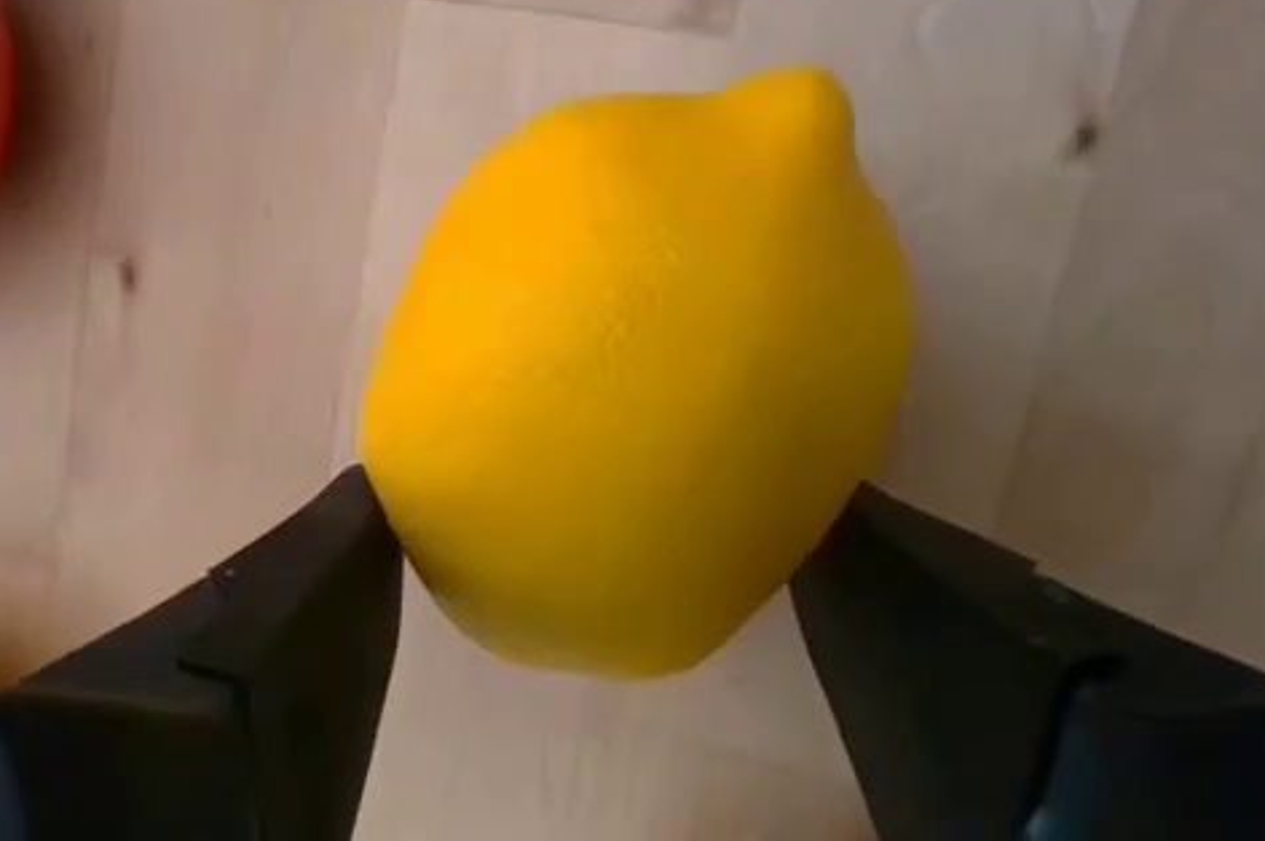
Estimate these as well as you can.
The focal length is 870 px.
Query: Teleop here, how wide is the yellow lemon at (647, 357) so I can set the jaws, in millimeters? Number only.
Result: 54
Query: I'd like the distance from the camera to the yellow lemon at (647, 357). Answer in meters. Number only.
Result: 0.074
